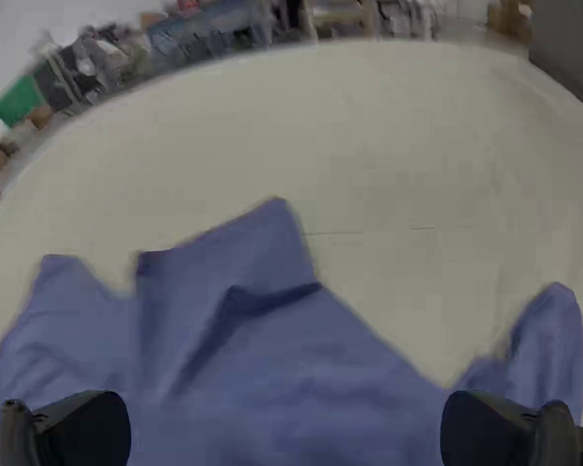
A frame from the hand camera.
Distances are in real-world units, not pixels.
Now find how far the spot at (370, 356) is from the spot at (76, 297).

33.5 centimetres

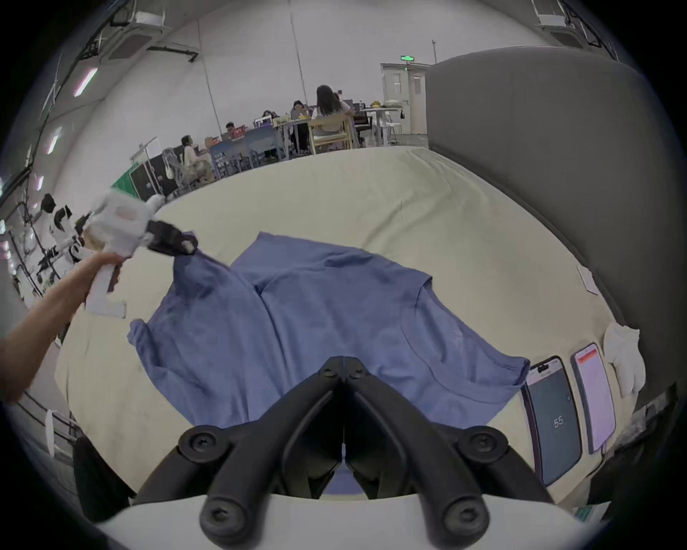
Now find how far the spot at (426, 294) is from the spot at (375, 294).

7.4 centimetres

